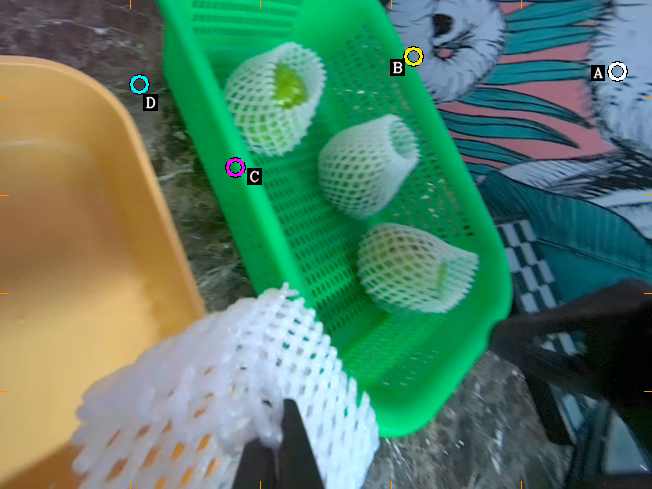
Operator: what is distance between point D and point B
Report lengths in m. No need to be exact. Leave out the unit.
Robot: 0.54
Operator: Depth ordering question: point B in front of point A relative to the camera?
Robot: No
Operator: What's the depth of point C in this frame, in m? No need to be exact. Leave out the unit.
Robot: 0.19
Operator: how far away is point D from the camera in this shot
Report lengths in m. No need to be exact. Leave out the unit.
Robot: 0.27
